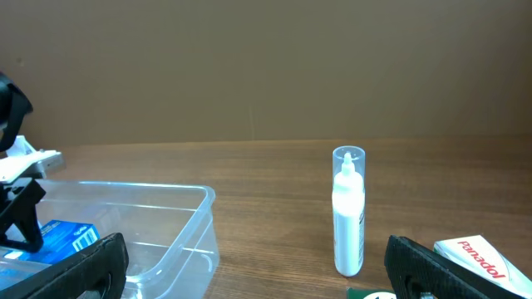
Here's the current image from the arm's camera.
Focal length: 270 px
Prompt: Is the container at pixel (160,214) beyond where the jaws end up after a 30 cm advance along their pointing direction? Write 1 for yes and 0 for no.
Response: 0

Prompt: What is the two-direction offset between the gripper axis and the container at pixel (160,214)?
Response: 13.5 cm left, 15.1 cm down.

